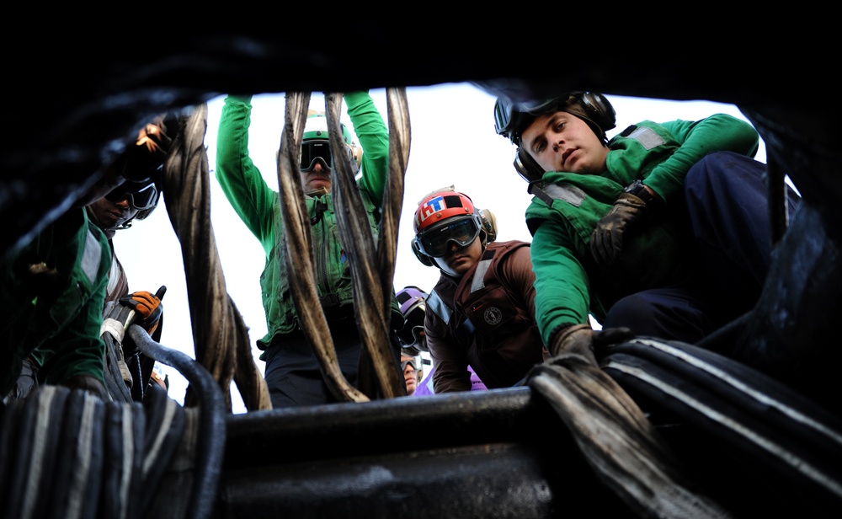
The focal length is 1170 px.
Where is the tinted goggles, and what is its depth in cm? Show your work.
Pixel: (521, 115)
Edge pixels: (494, 125), (572, 94)
Apparent size = sqrt((572 - 494)^2 + (125 - 94)^2) = 84 px
Actual size ≈ 21.1 cm
Depth = focal length * actual size / apparent size = 1170 * 21.1 / 84 = 293.9 cm
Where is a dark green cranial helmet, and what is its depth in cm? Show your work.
Pixel: (563, 103)
Edge pixels: (494, 116), (613, 109)
Apparent size = sqrt((613 - 494)^2 + (116 - 109)^2) = 119 px
Actual size ≈ 30.2 cm
Depth = focal length * actual size / apparent size = 1170 * 30.2 / 119 = 296.9 cm
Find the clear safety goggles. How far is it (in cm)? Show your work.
Pixel: (448, 235)
Edge pixels: (418, 248), (480, 224)
Apparent size = sqrt((480 - 418)^2 + (248 - 224)^2) = 66 px
Actual size ≈ 20.7 cm
Depth = focal length * actual size / apparent size = 1170 * 20.7 / 66 = 367.0 cm
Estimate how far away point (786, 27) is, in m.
1.560
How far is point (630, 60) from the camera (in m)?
1.574
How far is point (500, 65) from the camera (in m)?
1.573
